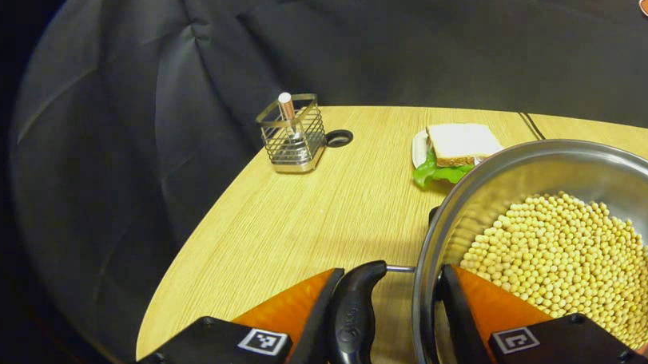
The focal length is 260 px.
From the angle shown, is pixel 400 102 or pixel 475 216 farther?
pixel 400 102

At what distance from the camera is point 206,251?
1.176 feet

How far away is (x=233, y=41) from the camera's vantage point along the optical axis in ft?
1.879

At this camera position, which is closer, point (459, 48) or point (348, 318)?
point (348, 318)

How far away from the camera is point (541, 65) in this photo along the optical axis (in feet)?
1.088

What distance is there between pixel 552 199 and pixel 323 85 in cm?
56.3

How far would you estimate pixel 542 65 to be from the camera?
329mm

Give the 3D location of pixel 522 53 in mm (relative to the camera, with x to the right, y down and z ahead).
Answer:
(387, -298, 335)

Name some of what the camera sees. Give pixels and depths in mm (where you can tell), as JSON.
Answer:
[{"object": "steel pot", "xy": [554, 162], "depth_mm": 141}, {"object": "wire holder", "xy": [289, 132]}, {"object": "sandwich plate", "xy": [451, 150]}]

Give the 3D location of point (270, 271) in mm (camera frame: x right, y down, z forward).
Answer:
(-73, 129, 306)

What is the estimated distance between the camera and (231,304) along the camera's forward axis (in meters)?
0.276

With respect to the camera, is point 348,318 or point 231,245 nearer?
point 348,318

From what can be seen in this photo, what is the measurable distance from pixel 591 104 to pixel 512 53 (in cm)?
26.6

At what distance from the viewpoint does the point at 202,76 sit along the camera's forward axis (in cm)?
66.5

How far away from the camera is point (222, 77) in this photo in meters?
0.670

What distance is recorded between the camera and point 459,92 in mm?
471

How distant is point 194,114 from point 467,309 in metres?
0.813

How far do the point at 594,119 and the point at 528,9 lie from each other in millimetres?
365
